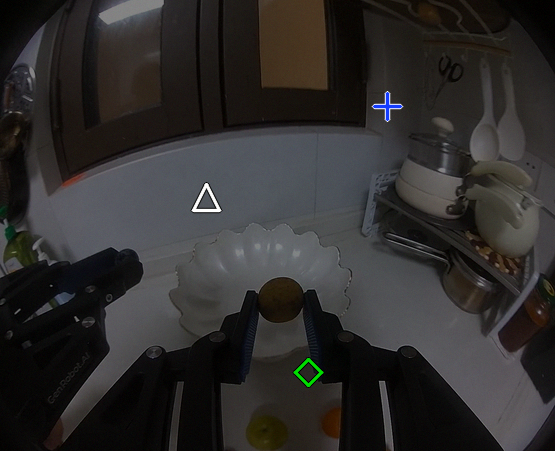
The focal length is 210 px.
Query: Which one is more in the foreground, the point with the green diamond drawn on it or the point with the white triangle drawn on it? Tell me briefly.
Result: The point with the green diamond drawn on it.
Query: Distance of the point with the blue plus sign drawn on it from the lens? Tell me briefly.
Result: It's 397 mm away.
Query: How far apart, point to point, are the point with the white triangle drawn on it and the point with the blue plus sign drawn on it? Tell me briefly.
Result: Close to 466 mm.
